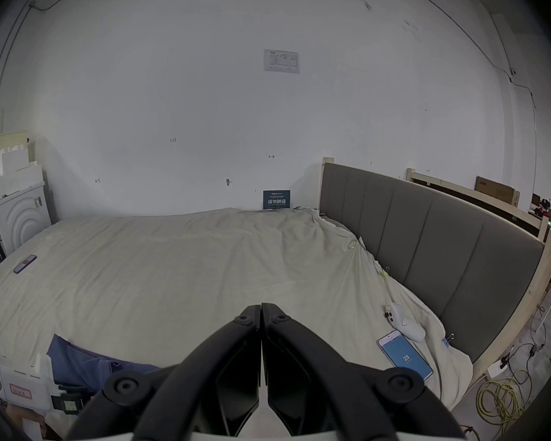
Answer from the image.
depth reading for the lit blue screen near (404, 355) = 0.294 m.
the spot at (209, 326) depth value = 0.386 m.
viewer distance to the spot at (312, 218) = 0.996 m.
measured depth of the spot at (407, 106) = 1.165 m.
farther from viewpoint the spot at (271, 272) vs the spot at (149, 210) = The spot at (149, 210).
the spot at (124, 334) camera depth = 0.309 m.
